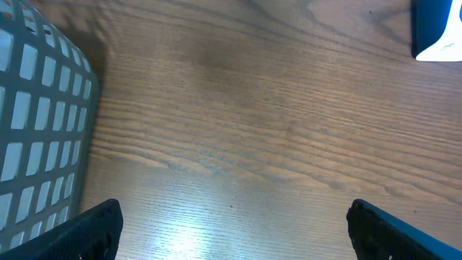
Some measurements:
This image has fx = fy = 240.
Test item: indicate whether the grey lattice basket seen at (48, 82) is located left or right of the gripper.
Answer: Left, I think.
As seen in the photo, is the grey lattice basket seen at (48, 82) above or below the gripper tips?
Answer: The grey lattice basket seen at (48, 82) appears above the gripper tips in the photo.
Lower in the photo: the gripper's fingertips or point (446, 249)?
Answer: In the photo, point (446, 249) appears lower than the gripper's fingertips.
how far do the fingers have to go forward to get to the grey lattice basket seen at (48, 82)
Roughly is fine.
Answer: Approximately 11 centimeters.
